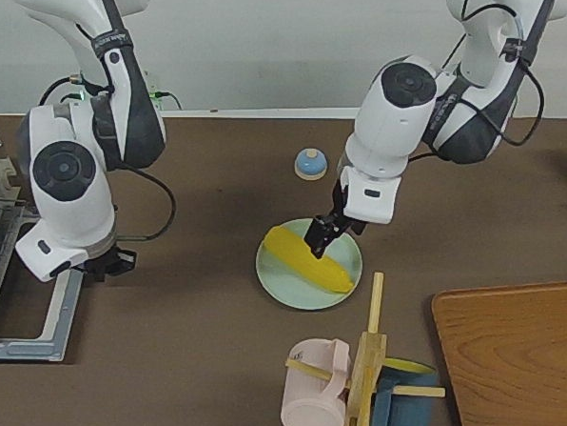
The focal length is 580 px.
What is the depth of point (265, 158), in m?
1.18
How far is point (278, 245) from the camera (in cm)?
101.8
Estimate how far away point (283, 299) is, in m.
0.99
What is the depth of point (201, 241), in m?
1.06
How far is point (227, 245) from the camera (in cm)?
105.4
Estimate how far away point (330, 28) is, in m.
1.79
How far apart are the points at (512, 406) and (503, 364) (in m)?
0.07
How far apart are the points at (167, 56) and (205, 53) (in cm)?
11.8
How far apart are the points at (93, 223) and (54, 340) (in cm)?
28.8
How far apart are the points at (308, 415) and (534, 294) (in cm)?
50.9
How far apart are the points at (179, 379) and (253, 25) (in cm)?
121.1
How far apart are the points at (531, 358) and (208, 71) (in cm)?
138.4
